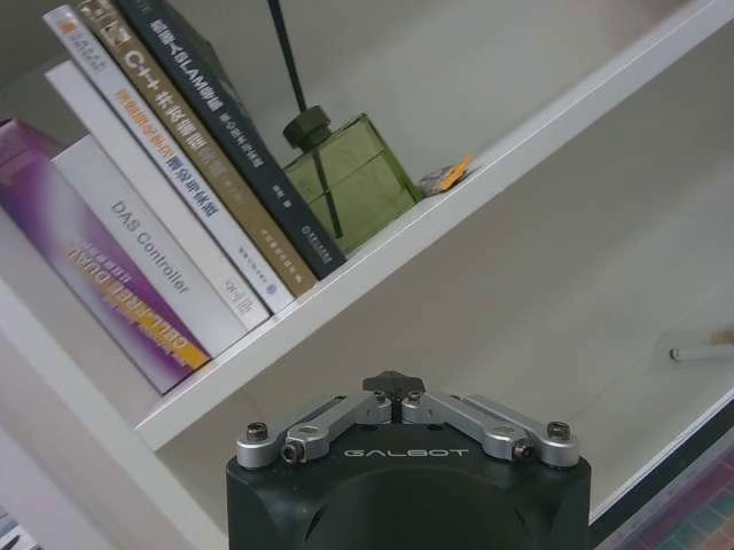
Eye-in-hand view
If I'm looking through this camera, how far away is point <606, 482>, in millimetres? 456 mm.
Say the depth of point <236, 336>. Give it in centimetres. 31.4 cm.
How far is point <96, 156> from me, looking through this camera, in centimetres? 29.4 cm.
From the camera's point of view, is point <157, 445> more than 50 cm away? Nope.
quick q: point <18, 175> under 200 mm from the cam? Nope.
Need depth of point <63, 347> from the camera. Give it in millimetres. 247 mm.
